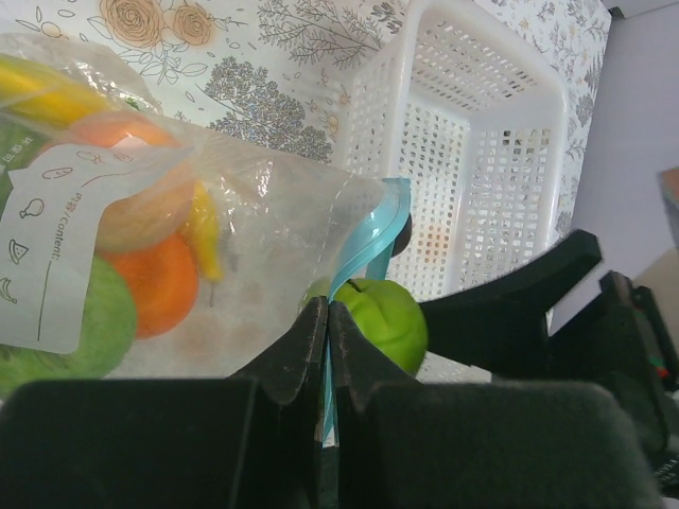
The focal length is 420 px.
how far the yellow banana seen at 36,92 from gripper fingers
Tell me briefly.
Answer: 193 mm in a straight line.
